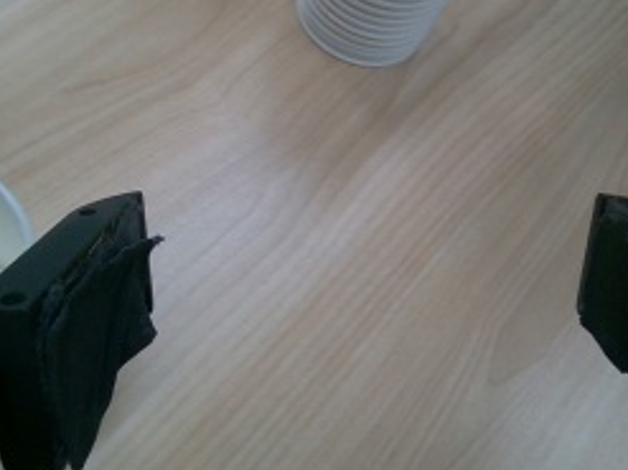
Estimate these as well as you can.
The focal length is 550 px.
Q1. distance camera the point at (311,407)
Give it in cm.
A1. 22.1 centimeters

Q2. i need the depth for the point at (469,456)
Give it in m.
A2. 0.228 meters

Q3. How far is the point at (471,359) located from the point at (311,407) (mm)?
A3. 74 millimeters

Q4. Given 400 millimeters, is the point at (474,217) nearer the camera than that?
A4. yes

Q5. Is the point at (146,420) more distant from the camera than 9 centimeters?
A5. yes

